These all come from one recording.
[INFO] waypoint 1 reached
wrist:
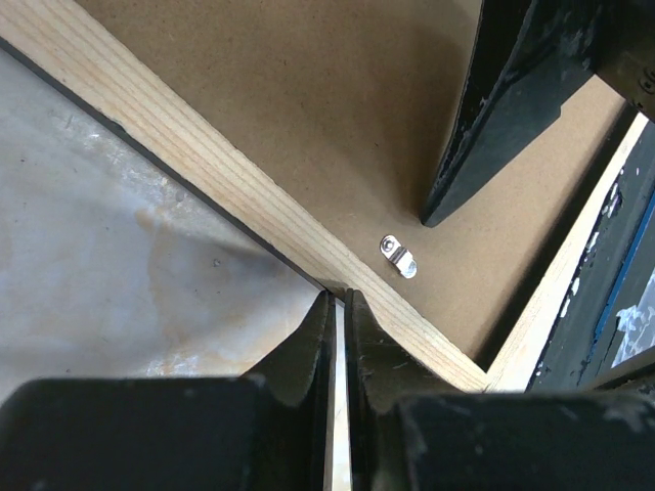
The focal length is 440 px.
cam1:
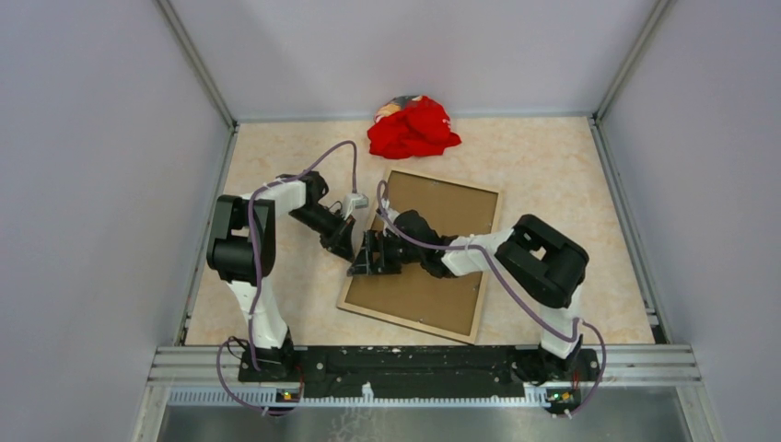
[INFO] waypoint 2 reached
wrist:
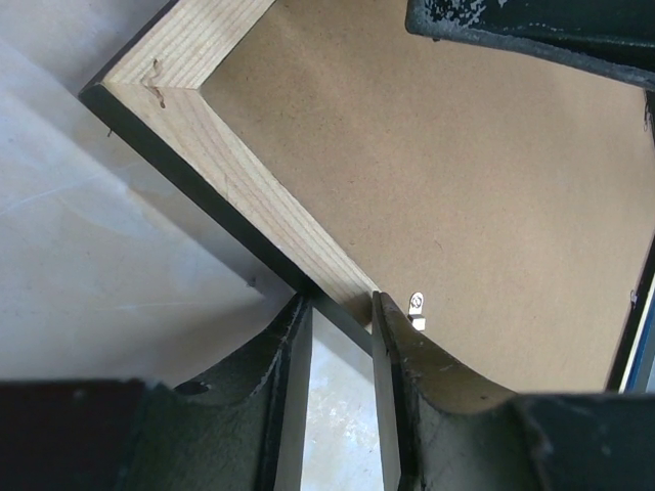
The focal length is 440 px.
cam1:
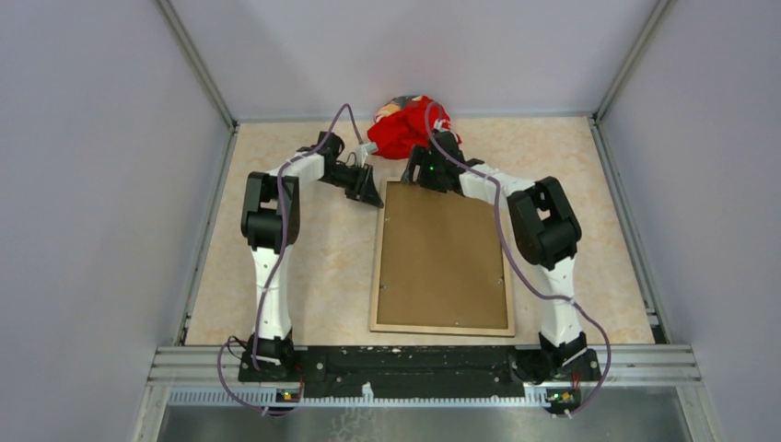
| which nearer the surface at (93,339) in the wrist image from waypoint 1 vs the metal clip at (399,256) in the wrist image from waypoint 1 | the surface at (93,339) in the wrist image from waypoint 1 |
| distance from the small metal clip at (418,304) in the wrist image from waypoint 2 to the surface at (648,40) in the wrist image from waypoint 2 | 12 centimetres |
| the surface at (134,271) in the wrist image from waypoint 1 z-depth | 13 centimetres |
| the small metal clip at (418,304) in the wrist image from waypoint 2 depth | 19 centimetres |
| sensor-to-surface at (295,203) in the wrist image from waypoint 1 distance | 13 centimetres |
